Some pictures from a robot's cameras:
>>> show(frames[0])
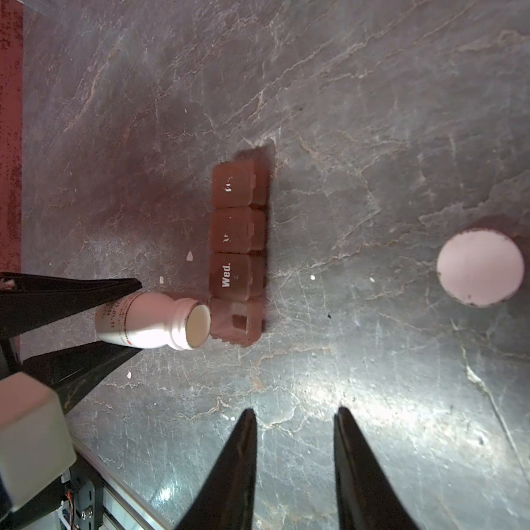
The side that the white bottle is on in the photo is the left.
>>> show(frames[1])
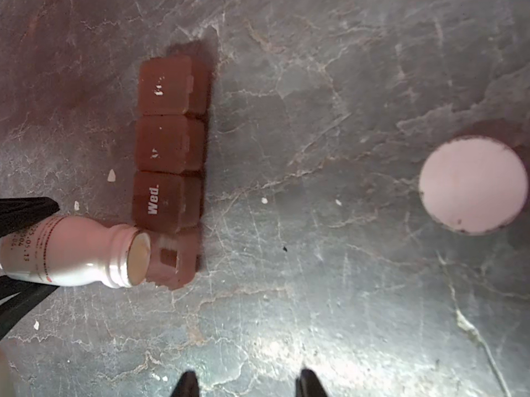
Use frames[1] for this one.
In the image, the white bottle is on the left.
